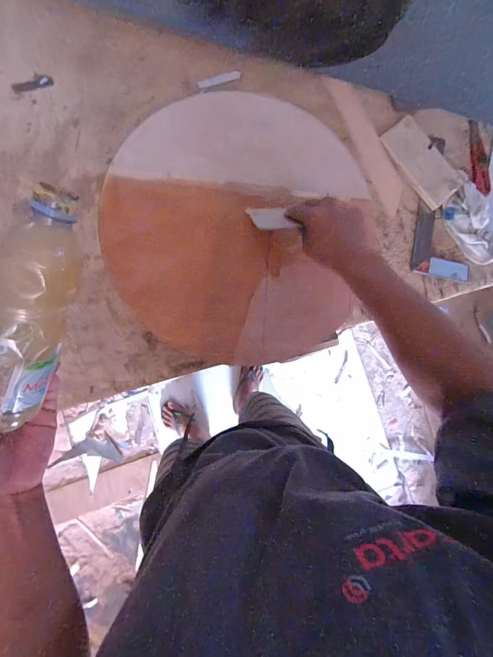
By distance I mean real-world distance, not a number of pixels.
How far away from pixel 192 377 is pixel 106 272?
2.754 ft

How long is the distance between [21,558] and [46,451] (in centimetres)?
10.1

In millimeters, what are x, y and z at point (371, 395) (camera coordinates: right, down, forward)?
(570, 307, 1416)

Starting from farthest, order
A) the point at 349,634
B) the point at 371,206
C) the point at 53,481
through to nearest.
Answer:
the point at 53,481 → the point at 371,206 → the point at 349,634

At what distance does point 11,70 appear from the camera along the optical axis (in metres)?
0.540

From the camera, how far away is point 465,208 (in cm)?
64.1

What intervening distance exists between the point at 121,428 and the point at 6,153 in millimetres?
1035

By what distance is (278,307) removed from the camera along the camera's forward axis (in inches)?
22.51

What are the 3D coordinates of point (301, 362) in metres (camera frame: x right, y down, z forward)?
(0.249, 0.157, 1.407)

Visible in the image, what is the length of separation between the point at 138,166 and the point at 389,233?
495mm

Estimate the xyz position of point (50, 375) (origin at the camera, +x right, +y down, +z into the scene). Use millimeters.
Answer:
(-193, 46, 304)

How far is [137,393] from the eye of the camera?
51.44 inches

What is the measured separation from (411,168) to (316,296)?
34.1cm

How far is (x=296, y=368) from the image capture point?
140.4cm

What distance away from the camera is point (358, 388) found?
1.417 metres

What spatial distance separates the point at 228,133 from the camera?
55.7 centimetres

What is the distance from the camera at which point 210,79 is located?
0.598 meters

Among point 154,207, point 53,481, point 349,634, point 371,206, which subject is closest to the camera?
point 349,634

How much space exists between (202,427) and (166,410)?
170 millimetres

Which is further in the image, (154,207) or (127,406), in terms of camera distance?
(127,406)

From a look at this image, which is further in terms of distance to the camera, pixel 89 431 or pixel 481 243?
pixel 89 431

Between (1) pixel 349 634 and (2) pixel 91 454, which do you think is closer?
(1) pixel 349 634

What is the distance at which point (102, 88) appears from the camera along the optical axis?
0.569 m
